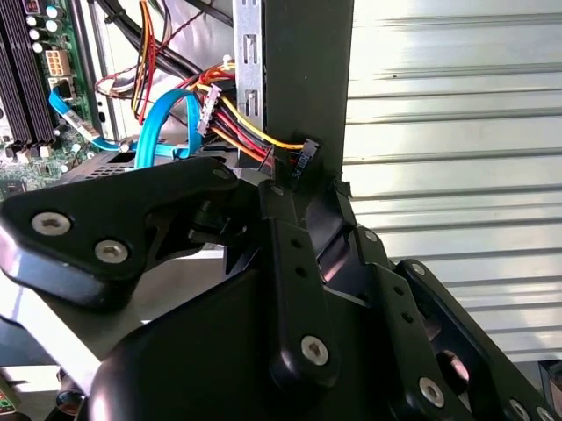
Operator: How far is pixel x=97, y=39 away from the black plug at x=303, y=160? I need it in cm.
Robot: 24.4 centimetres
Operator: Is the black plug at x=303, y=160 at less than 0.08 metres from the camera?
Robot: no
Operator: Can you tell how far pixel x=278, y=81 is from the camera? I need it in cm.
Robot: 15.3 centimetres
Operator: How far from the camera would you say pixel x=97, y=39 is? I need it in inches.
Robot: 11.4 inches
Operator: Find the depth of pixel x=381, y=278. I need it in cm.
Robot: 9.8 centimetres
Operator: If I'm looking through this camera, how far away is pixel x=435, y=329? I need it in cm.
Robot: 10.6 centimetres
